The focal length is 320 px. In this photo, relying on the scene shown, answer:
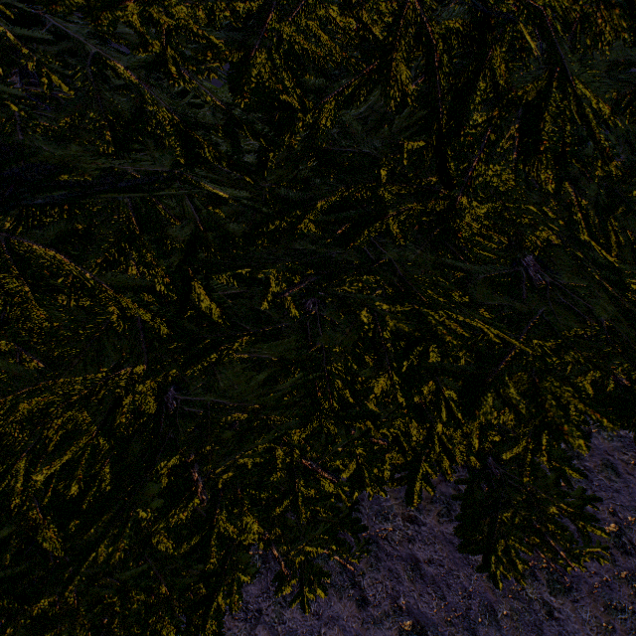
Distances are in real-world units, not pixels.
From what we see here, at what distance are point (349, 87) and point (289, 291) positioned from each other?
139cm

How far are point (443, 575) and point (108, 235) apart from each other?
4214 mm

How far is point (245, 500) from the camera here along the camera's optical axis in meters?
1.13

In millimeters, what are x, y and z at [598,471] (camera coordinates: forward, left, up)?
(3943, -3481, -1904)

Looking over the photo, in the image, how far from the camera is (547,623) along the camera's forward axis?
10.1 ft

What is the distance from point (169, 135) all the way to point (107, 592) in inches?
77.8

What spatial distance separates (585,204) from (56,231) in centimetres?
252

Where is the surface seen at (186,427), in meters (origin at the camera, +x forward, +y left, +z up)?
(1.18, 0.49, -0.41)

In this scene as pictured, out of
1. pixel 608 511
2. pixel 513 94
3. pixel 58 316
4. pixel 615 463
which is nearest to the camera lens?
pixel 513 94

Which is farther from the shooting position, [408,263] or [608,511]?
[608,511]

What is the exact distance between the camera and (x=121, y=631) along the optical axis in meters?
1.44

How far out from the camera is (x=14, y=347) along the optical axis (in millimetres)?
1543

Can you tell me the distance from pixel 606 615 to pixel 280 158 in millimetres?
5059

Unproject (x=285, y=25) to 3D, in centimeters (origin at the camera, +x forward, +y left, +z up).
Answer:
(119, 12, 109)

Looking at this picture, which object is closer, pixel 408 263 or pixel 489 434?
pixel 408 263

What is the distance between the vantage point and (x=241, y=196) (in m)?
1.50

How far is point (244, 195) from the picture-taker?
1525 mm

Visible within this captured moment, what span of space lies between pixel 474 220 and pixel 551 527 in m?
2.55

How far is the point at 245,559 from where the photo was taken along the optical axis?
5.41 feet

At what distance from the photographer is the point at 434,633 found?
3.03 metres

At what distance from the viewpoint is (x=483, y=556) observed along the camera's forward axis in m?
2.41

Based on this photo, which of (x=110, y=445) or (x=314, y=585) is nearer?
(x=110, y=445)

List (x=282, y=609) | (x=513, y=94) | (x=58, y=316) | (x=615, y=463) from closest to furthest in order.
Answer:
(x=513, y=94), (x=58, y=316), (x=282, y=609), (x=615, y=463)
